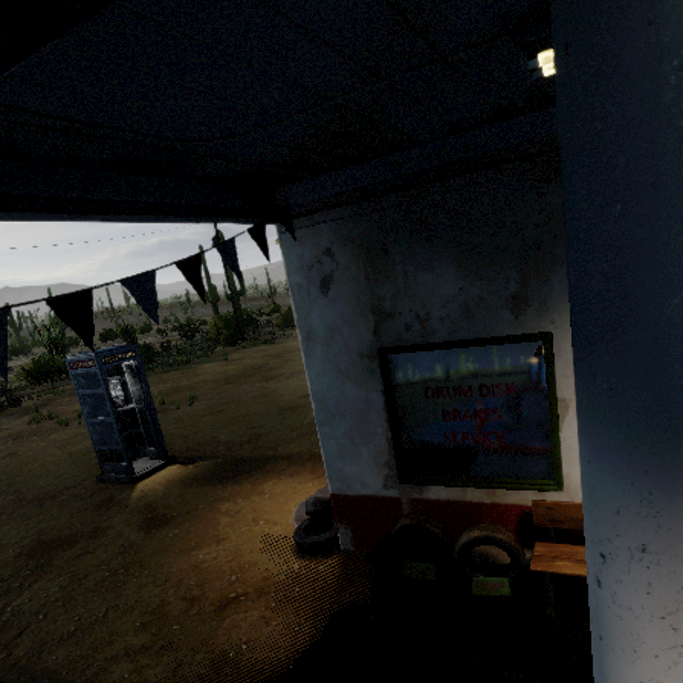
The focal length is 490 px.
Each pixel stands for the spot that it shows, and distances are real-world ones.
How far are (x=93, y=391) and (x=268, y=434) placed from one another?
12.7ft

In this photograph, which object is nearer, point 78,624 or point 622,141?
point 622,141

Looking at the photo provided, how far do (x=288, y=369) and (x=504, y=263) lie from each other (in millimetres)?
16794

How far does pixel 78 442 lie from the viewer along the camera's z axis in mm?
14259

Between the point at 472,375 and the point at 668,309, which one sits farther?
the point at 472,375

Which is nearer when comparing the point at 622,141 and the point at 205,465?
the point at 622,141

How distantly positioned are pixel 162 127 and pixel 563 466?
4.26 meters

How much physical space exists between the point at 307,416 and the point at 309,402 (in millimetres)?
1550

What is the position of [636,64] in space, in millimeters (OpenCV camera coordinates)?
(434, -400, 762)

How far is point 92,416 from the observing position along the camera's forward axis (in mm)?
10028

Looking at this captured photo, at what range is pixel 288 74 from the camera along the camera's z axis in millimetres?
2520

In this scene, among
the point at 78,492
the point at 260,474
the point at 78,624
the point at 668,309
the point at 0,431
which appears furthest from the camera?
the point at 0,431

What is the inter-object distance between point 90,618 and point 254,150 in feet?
17.8

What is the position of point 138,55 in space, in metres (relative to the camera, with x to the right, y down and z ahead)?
(-0.80, -1.11, 2.10)

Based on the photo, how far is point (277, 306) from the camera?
78013 millimetres

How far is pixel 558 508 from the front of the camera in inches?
176

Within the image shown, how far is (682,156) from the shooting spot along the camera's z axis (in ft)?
2.48

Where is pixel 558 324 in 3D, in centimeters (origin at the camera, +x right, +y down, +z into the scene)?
(193, -13, 436)

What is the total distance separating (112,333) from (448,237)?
237 ft

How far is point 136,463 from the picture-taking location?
10.6 m

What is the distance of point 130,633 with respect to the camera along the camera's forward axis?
16.4 feet

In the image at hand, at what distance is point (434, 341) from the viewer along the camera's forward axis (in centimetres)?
493

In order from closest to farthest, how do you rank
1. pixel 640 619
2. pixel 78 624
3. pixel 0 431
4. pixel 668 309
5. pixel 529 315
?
1. pixel 668 309
2. pixel 640 619
3. pixel 529 315
4. pixel 78 624
5. pixel 0 431
